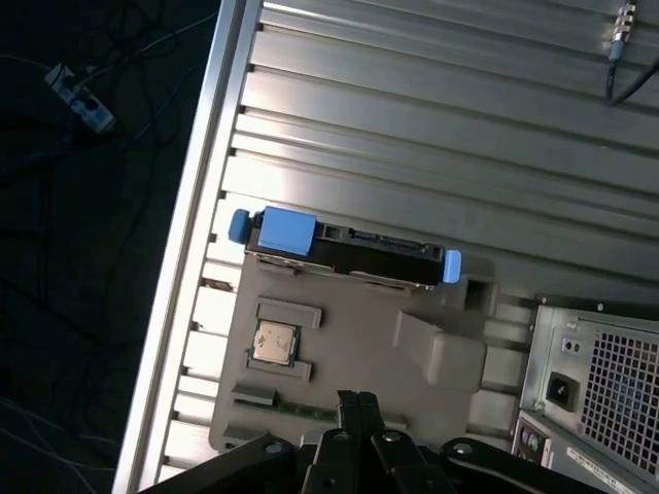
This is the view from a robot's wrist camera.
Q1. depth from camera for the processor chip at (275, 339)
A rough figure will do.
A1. I'd say 344 mm.

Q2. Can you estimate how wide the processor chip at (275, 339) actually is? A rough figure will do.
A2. Roughly 35 mm.

